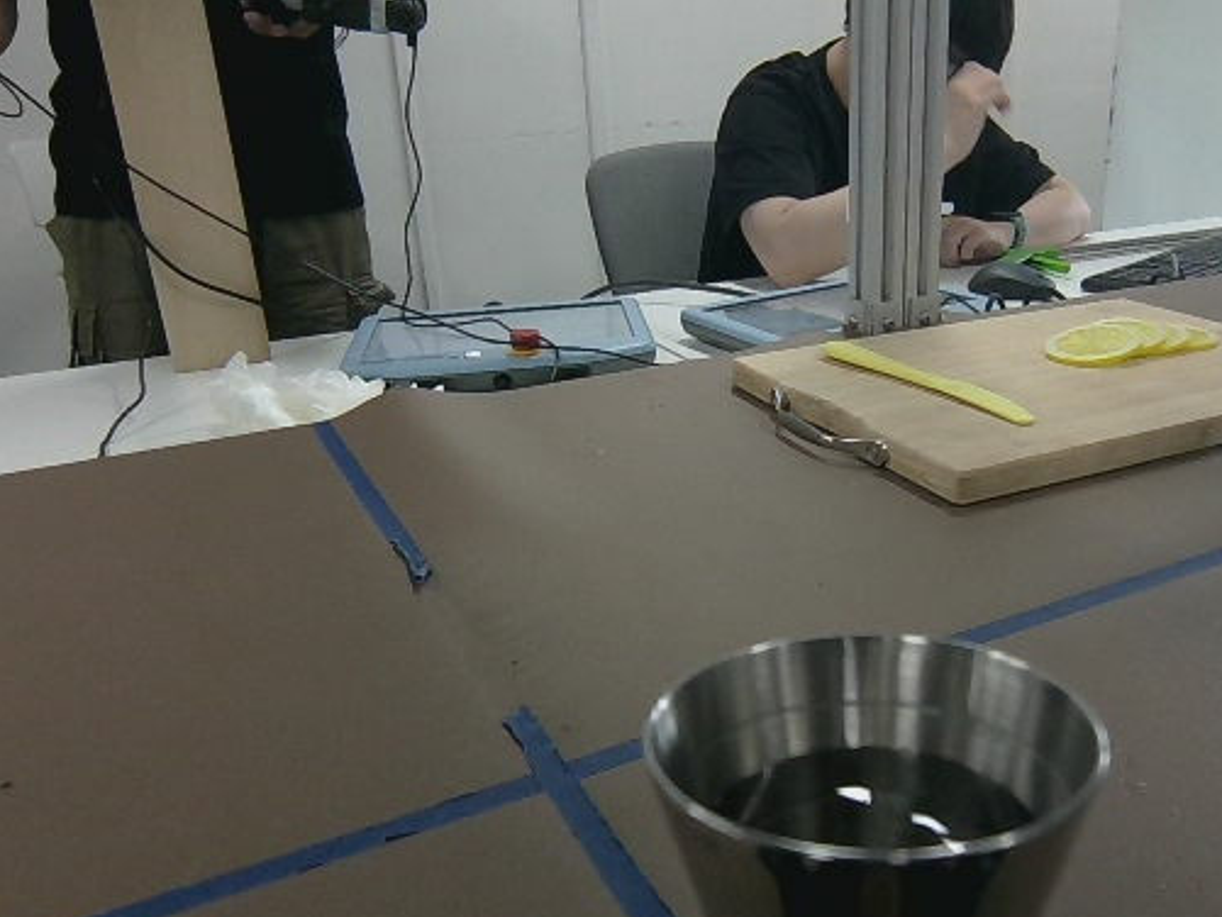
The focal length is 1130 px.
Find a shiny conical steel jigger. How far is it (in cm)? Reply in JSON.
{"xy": [876, 796], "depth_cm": 22.8}
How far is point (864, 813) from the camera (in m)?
0.227
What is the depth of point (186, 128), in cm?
109.4
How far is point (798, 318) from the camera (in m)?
1.207
